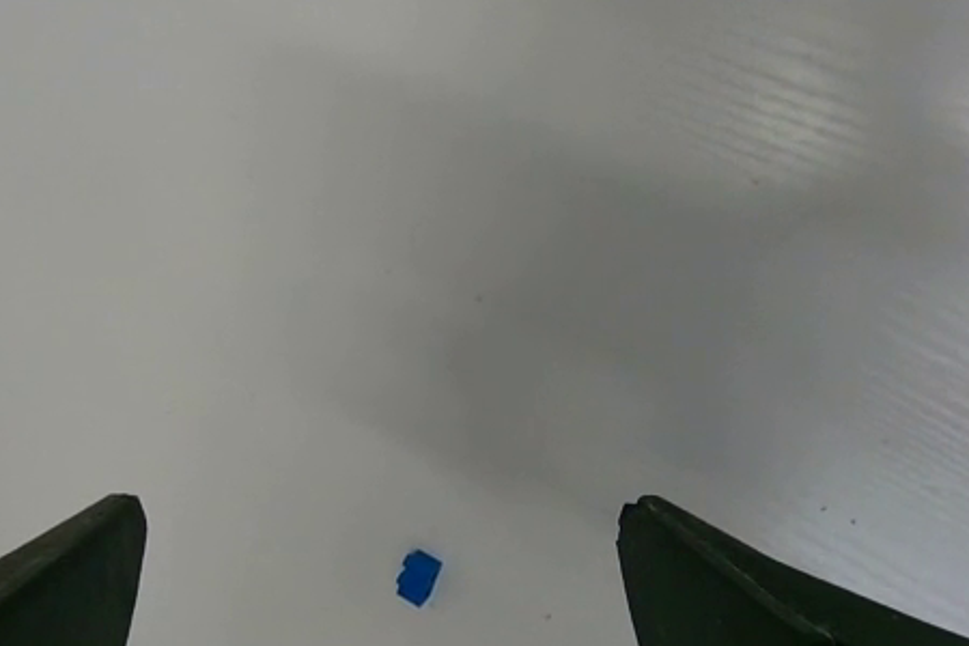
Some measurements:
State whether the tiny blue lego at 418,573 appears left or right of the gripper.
right
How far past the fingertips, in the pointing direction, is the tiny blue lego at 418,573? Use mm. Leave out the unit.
58
